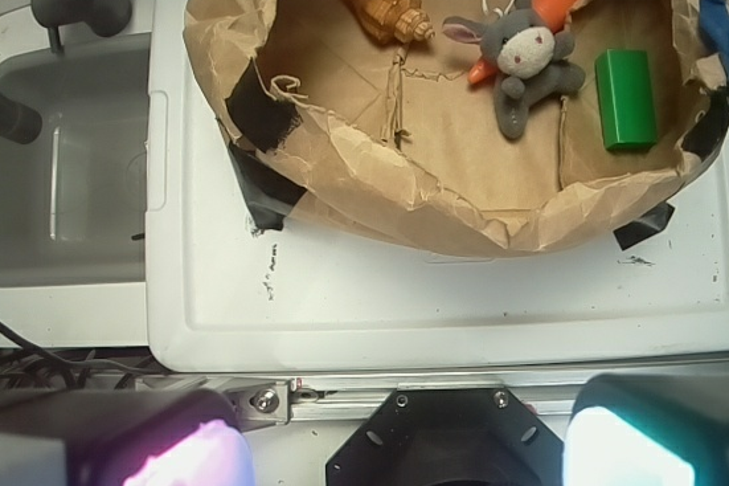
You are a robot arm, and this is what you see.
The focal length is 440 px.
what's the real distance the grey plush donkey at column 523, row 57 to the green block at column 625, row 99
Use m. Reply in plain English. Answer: The segment joining the grey plush donkey at column 523, row 57 and the green block at column 625, row 99 has a length of 0.079 m.
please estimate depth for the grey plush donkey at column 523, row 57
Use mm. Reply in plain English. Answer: From where the picture was taken, the grey plush donkey at column 523, row 57 is about 234 mm away.
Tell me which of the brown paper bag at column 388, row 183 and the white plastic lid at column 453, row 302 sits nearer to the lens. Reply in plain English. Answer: In the depth comparison of the brown paper bag at column 388, row 183 and the white plastic lid at column 453, row 302, the closer one is the brown paper bag.
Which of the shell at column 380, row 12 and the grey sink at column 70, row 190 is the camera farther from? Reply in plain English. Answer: Comparing the grey sink at column 70, row 190 and the shell at column 380, row 12, the more distant object is the grey sink.
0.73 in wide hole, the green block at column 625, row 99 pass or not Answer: No.
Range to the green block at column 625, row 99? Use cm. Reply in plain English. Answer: The distance from the camera to the green block at column 625, row 99 is 26.2 cm.
